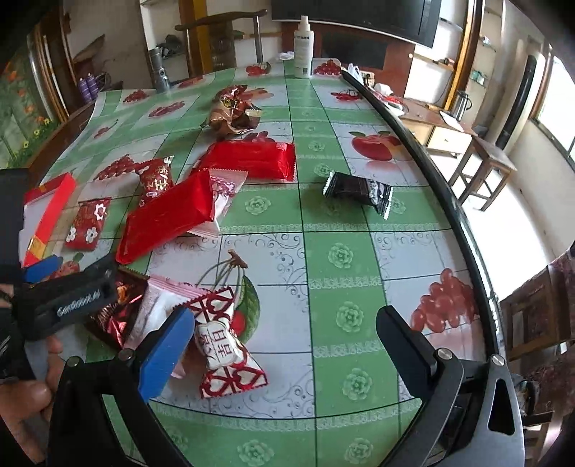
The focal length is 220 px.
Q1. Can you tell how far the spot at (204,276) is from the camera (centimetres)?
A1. 16.4

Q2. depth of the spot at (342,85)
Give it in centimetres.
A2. 41.0

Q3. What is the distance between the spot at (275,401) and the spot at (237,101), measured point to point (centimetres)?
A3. 32.6

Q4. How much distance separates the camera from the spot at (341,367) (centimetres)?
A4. 12.6

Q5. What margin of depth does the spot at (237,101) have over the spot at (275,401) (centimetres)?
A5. 13.4

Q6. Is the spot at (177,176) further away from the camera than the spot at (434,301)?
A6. Yes

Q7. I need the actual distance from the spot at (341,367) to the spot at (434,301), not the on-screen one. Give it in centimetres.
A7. 9.3

